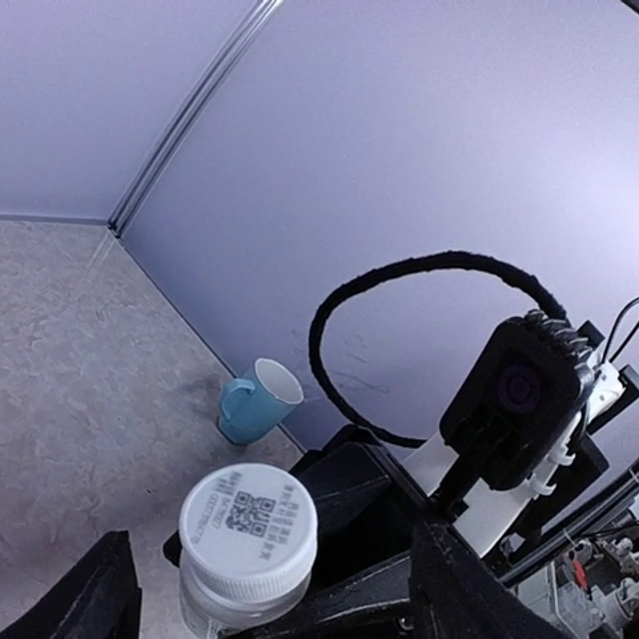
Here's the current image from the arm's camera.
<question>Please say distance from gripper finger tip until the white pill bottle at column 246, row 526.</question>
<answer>18 millimeters.</answer>
